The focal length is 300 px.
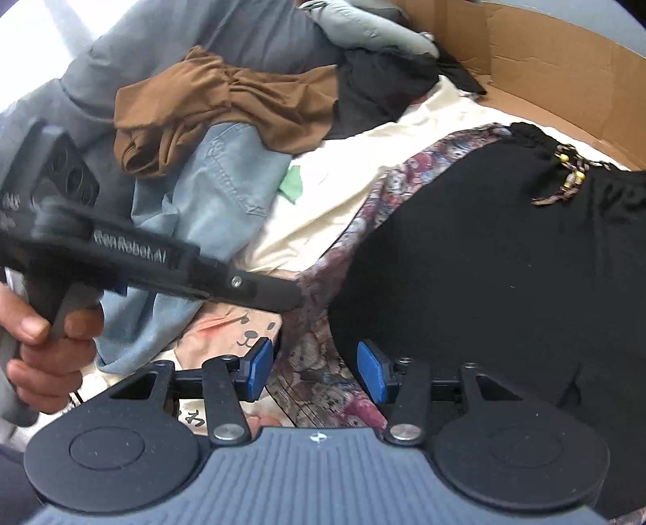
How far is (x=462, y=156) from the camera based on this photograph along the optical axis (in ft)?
1.15

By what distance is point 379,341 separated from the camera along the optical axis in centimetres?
26.5

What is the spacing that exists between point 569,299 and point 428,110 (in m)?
0.36

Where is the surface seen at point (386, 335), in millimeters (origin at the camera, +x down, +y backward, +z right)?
(56, -265, 60)

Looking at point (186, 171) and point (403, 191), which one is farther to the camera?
point (186, 171)

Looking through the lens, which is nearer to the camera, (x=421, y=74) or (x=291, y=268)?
(x=291, y=268)

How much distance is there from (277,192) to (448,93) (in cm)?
36.1

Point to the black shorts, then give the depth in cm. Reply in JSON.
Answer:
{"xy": [485, 259], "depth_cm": 27.1}

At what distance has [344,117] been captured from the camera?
1.493 feet

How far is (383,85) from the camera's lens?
422 millimetres

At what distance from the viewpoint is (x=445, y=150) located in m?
0.36

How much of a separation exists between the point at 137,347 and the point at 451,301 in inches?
14.52

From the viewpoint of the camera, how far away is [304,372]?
0.27 metres

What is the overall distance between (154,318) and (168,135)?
26.7 cm

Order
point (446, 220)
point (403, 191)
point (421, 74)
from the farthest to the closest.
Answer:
point (421, 74), point (403, 191), point (446, 220)

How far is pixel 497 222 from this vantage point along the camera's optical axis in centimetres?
28.7

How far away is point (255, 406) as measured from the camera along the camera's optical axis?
0.27 metres

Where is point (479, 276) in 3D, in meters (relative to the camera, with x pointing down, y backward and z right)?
(0.003, -0.264, 0.154)
